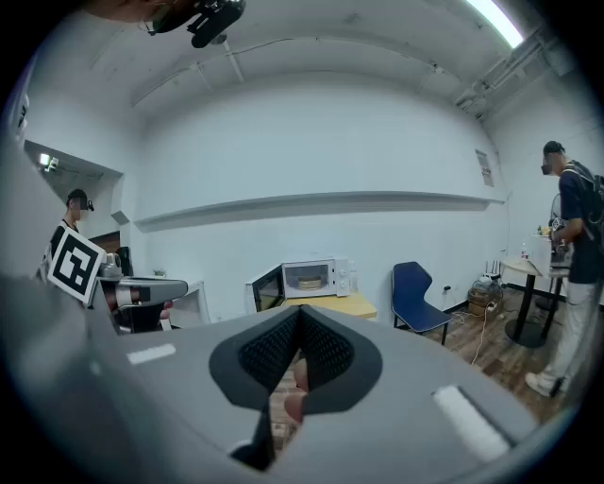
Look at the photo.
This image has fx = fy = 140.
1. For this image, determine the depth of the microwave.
972 millimeters or so.
